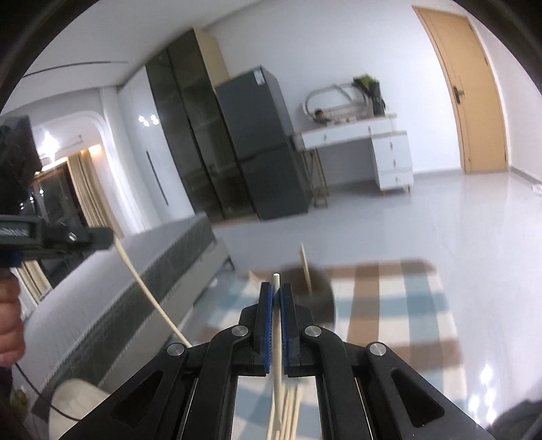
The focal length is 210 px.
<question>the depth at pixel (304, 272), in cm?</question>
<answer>Roughly 30.7 cm.</answer>
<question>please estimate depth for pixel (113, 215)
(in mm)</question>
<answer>Roughly 3239 mm.</answer>
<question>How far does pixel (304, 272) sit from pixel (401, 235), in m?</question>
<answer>Roughly 1.108 m.</answer>
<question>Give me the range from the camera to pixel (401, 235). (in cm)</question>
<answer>Roughly 113.4 cm.</answer>
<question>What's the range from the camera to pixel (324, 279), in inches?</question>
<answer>Roughly 11.3 in.</answer>
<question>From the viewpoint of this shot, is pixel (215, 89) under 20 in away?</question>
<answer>No.</answer>
